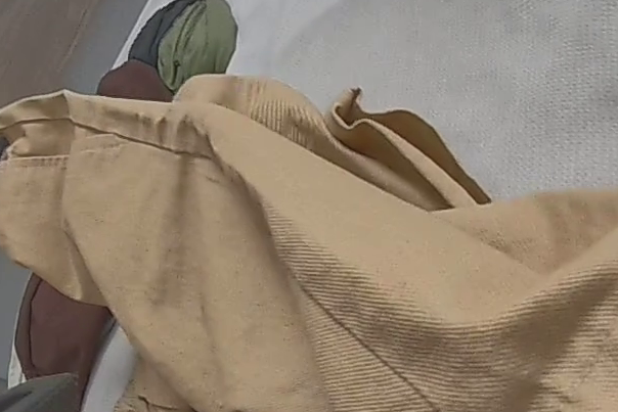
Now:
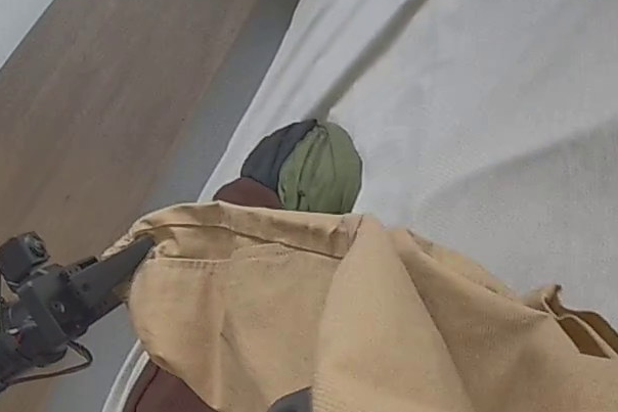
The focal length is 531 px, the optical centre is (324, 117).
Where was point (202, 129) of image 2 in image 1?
[103, 29]
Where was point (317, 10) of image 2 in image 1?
out of view
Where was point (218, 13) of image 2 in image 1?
out of view
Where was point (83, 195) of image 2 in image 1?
out of view
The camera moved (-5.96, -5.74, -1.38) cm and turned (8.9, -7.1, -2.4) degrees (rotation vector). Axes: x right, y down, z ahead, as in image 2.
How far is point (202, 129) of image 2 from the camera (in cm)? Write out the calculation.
Same point in image 1: (103, 29)
Lens distortion: too large to triangulate
Depth by eye ≈ 117.2 cm
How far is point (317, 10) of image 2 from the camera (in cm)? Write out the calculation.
Same point in image 1: out of view, so can't triangulate
Depth by eye ≈ 107.3 cm
